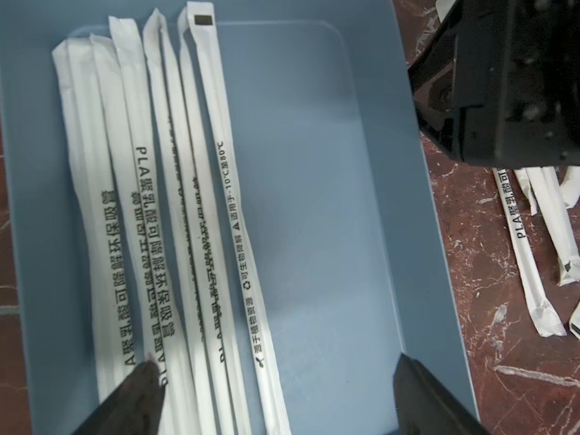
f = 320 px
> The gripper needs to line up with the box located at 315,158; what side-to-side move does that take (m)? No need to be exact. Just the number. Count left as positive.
-0.02
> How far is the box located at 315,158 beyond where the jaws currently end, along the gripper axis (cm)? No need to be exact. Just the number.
12
